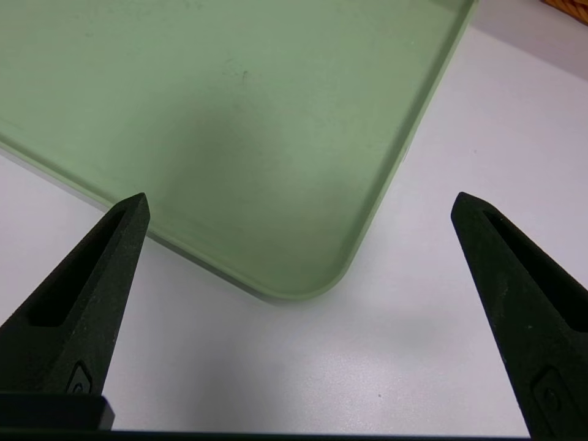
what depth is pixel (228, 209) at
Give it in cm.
22.9 centimetres
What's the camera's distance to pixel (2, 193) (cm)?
21.8 centimetres
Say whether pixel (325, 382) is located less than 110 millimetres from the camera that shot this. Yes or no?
No
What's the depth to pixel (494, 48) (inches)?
10.9 inches
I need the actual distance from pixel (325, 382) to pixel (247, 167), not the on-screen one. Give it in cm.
12.8 centimetres
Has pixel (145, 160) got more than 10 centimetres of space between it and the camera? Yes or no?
Yes
